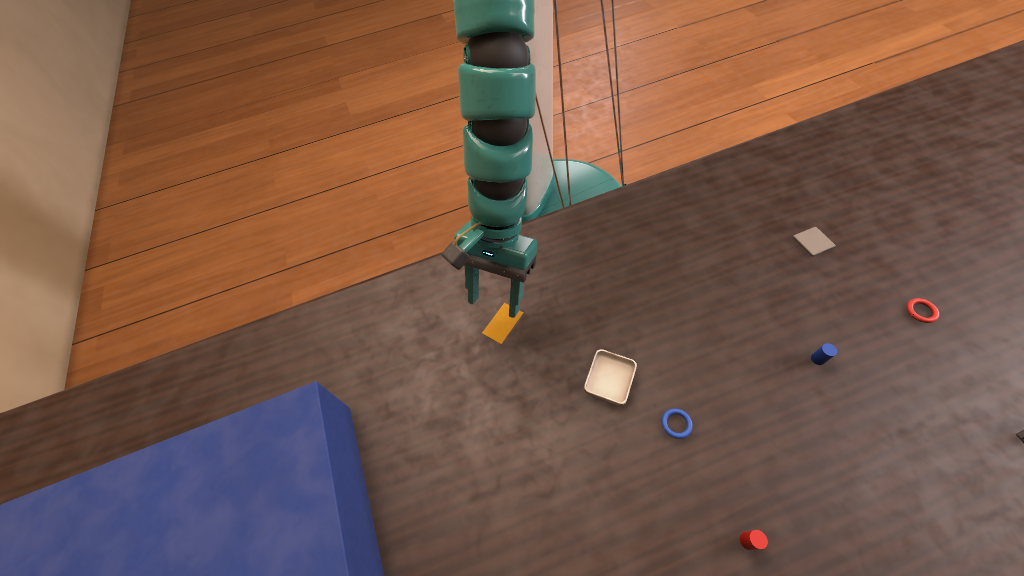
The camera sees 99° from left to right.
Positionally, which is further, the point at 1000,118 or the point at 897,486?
the point at 1000,118

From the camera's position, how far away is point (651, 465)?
618 millimetres

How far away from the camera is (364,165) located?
85.40 inches

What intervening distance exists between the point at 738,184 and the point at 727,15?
2.397m

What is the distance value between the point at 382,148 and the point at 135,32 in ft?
7.961

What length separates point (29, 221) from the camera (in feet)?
5.780

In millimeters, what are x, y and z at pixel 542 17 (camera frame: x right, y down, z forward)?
(78, -693, 1135)

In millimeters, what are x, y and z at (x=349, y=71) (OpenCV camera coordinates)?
(-963, -1283, 2626)

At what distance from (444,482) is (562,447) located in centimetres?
17.5

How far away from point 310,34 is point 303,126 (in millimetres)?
969

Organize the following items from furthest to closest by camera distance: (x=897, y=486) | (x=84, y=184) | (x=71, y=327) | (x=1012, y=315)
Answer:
(x=84, y=184)
(x=71, y=327)
(x=1012, y=315)
(x=897, y=486)

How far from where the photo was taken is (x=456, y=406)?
2.248ft

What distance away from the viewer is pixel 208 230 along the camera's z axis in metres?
2.015

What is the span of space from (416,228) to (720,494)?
5.228 ft

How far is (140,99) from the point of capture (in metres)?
2.639

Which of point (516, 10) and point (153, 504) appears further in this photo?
point (153, 504)

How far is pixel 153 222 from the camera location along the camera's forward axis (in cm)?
207.0

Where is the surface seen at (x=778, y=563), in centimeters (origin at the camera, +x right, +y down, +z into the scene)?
(32.9, 34.0, 54.7)

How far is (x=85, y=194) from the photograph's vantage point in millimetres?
2125

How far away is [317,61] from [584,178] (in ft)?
6.614

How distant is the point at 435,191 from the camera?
2036mm

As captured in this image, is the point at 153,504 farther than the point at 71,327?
No

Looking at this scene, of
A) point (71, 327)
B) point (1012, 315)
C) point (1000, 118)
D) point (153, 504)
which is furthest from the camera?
point (71, 327)
